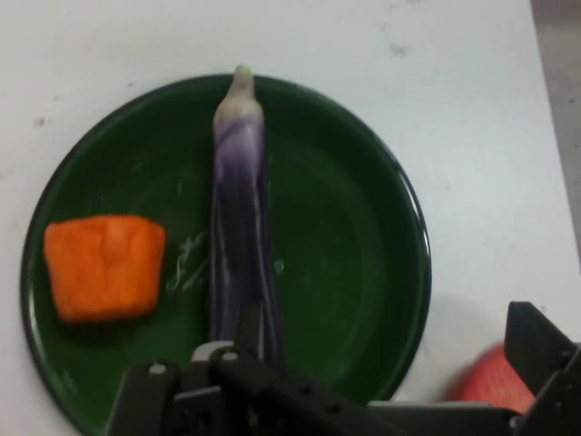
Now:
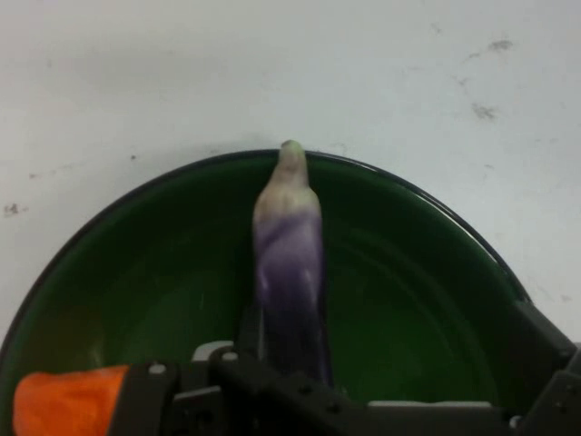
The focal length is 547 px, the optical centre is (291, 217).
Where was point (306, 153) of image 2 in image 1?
[254, 75]
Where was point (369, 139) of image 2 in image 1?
[309, 71]
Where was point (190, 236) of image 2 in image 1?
[169, 141]
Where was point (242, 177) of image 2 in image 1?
[207, 96]
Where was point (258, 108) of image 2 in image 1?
[224, 47]
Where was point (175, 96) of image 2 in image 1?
[161, 38]
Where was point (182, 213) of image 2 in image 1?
[163, 123]
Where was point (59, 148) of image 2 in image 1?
[74, 77]
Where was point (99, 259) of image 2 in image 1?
[102, 154]
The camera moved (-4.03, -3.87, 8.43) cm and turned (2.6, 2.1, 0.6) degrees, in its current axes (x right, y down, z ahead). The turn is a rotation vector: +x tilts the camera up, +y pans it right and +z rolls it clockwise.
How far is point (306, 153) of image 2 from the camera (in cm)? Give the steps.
In image 1: (254, 75)
Lens distortion: small
Without the rotation = (254, 75) rotated by (-2.6, -2.1, -0.6) degrees = (233, 101)
Parallax in x = 233 - 306 = -73 px
Pixels from centre = 233 - 291 = -58 px
Depth = (focal length * move right - pixels from centre * move ahead) / parallax = (547 * (-4.03) - (-58) * 8.43) / (-73) = (-2204.41 - (-488.94)) / (-73) = -1715.47 / (-73) = 23.5 cm
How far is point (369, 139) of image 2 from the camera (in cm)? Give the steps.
In image 1: (309, 71)
Lens distortion: small
Without the rotation = (309, 71) rotated by (-2.6, -2.1, -0.6) degrees = (287, 97)
Parallax in x = 287 - 369 = -82 px
Pixels from centre = 287 - 291 = -4 px
Depth = (focal length * move right - pixels from centre * move ahead) / parallax = (547 * (-4.03) - (-4) * 8.43) / (-82) = (-2204.41 - (-33.72)) / (-82) = -2170.69 / (-82) = 26.5 cm
